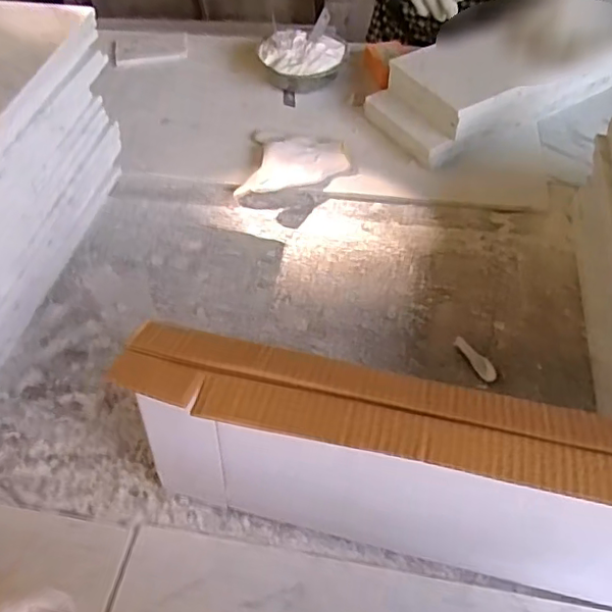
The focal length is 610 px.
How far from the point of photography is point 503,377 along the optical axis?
656 mm

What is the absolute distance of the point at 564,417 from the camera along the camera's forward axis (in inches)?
16.44

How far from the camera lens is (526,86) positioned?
0.84 metres

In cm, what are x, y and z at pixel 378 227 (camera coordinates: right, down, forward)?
(9.6, -10.3, 79.9)

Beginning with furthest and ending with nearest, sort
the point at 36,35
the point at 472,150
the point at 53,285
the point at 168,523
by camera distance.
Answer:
the point at 472,150 → the point at 53,285 → the point at 36,35 → the point at 168,523

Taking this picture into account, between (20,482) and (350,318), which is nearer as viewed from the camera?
(20,482)

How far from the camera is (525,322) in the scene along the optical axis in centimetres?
70.1

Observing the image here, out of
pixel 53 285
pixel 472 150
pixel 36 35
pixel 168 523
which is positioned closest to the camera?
pixel 168 523

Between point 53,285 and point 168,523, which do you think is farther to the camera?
point 53,285

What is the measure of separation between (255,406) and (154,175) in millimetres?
553

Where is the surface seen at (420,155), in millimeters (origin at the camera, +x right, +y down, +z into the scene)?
(160, -210, 847)

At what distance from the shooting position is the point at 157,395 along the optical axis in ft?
1.37

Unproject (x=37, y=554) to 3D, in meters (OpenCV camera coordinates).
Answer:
(-0.241, 0.223, 0.544)

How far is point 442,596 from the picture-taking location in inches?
20.19

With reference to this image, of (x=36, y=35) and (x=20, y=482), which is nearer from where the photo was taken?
(x=20, y=482)

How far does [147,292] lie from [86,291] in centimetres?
7.4

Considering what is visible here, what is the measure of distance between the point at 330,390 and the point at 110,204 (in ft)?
1.75

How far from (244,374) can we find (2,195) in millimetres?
344

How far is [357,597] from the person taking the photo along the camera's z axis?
0.51 metres

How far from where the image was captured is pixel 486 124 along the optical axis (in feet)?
2.77

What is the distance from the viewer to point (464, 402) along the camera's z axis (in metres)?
0.42

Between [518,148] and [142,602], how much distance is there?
2.458ft

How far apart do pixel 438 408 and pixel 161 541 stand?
0.969ft
